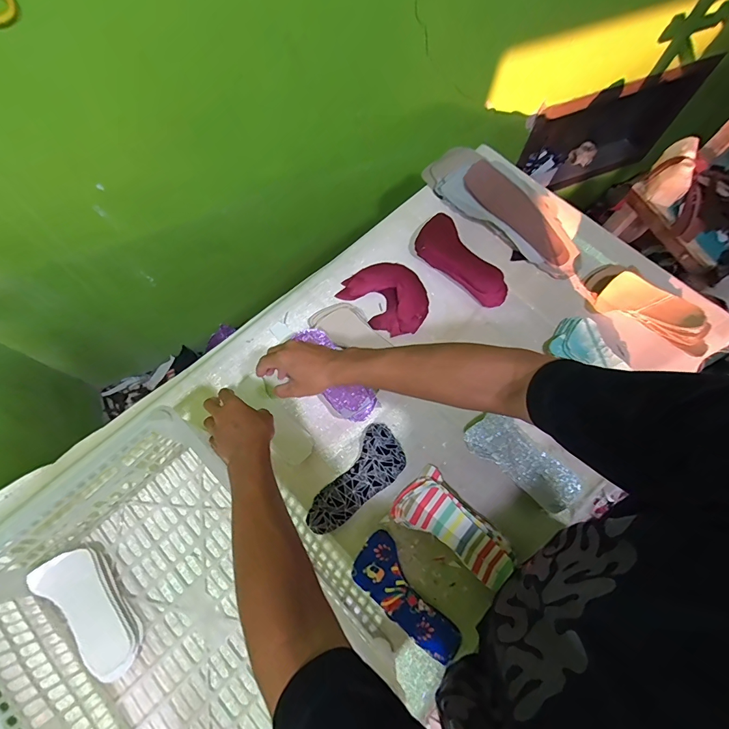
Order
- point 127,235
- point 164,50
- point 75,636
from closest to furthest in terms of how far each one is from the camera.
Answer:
point 75,636
point 164,50
point 127,235

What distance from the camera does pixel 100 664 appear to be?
50.0 cm

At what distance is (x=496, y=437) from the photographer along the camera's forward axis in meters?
0.59

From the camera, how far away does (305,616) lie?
305 mm

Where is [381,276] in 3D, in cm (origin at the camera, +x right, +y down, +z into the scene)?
(3.2, -16.4, 71.6)

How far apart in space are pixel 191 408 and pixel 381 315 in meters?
0.36

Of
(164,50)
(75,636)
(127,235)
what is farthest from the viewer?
(127,235)

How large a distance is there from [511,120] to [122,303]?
3.811 feet

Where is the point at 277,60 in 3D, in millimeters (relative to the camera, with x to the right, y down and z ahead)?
(-157, -548, 697)

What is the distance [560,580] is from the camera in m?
0.33

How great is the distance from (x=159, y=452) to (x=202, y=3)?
739 mm

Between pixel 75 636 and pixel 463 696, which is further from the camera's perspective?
pixel 75 636

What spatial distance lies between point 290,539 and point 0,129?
0.82m

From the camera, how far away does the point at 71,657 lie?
50.7cm

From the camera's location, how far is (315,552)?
568mm

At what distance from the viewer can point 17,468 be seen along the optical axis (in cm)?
88.0

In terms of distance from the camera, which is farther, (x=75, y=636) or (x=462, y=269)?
(x=462, y=269)

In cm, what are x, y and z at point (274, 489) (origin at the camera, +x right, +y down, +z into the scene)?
(-9.7, 13.5, 41.7)

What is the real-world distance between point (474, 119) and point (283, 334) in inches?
30.71

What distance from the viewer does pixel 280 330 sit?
0.69 meters

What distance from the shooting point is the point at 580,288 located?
28.23 inches

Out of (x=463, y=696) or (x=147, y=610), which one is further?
(x=147, y=610)

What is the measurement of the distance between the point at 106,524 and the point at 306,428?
12.66 inches
